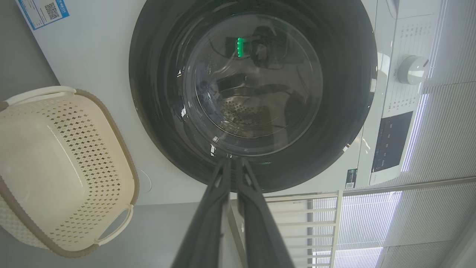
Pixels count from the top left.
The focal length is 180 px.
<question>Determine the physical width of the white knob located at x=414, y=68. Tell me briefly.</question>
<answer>Roughly 2.1 in.</answer>
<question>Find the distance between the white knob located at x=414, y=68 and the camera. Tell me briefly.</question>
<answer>13.1 in, roughly.</answer>
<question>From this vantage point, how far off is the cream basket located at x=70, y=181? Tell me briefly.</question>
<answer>Looks like 16.8 in.</answer>
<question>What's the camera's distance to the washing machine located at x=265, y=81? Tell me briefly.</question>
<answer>It's 14.9 in away.</answer>
